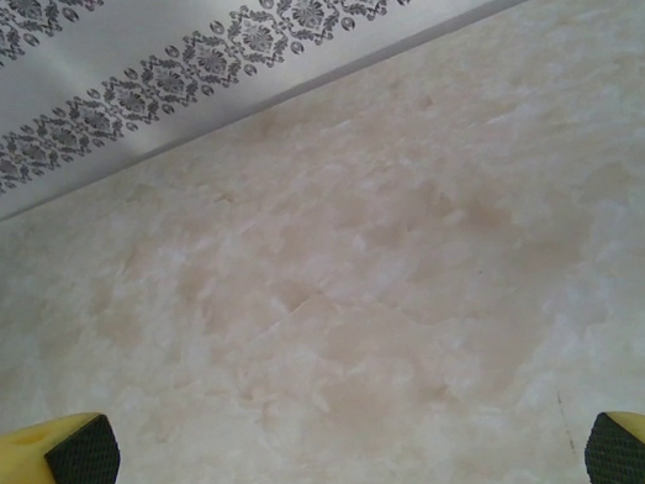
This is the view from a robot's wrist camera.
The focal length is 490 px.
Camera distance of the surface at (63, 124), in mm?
About 613 mm from the camera.
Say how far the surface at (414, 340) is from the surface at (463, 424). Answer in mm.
It comes to 65 mm.
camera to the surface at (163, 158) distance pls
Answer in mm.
620 mm, roughly.
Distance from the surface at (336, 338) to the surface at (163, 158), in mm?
Somewhere around 376 mm.
